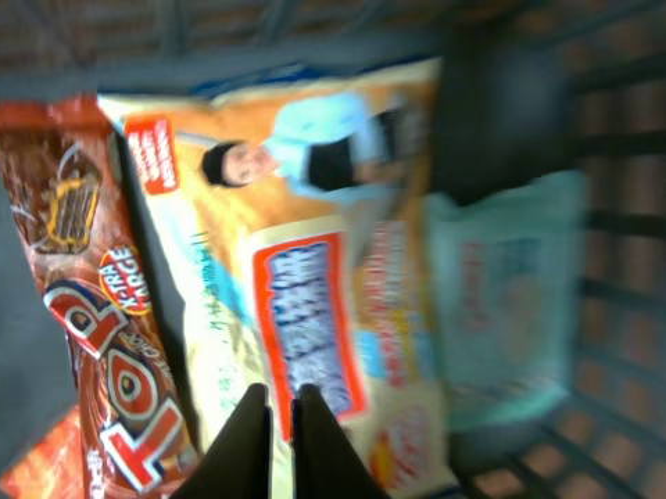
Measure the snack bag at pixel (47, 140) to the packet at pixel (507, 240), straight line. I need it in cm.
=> 20.5 cm.
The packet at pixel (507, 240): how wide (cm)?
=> 7.1 cm.
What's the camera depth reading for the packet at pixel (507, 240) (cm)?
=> 21.3 cm.
